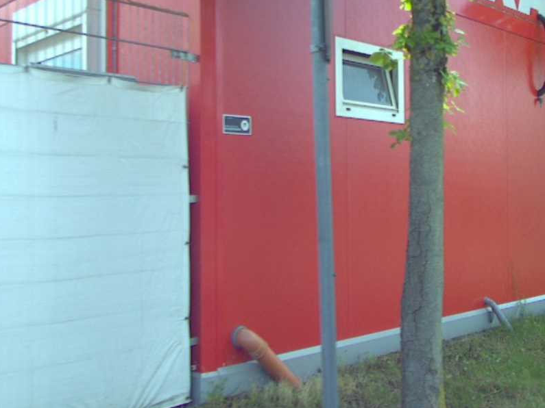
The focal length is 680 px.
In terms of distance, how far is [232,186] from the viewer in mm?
4133

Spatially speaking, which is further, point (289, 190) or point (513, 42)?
point (513, 42)

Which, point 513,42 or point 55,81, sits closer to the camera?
point 55,81

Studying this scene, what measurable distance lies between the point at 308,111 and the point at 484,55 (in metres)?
2.50

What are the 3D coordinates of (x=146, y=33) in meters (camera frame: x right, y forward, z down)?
(-0.83, 4.35, -1.07)

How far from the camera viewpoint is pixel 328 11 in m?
2.86

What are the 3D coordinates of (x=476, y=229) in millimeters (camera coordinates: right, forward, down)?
(1781, 6228, 213)

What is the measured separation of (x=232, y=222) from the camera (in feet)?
13.5

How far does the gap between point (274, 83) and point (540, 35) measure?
13.1 ft

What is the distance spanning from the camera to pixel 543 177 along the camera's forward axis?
7203 mm

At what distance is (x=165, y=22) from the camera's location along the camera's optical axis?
4.18 metres

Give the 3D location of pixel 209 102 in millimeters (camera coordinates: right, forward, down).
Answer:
(-379, 3977, -579)

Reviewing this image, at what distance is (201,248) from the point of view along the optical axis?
13.1 feet

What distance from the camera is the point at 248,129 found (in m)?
4.30

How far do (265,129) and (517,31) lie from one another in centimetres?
363

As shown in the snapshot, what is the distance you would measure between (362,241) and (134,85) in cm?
198

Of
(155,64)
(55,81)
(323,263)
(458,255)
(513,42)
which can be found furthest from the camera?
(513,42)

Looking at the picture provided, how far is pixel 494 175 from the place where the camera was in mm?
6446

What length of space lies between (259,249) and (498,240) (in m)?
3.06

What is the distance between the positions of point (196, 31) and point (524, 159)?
4125mm

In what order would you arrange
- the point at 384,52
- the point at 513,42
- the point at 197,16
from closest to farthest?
1. the point at 384,52
2. the point at 197,16
3. the point at 513,42

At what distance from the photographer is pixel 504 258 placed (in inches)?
260

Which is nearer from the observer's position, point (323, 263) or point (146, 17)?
point (146, 17)
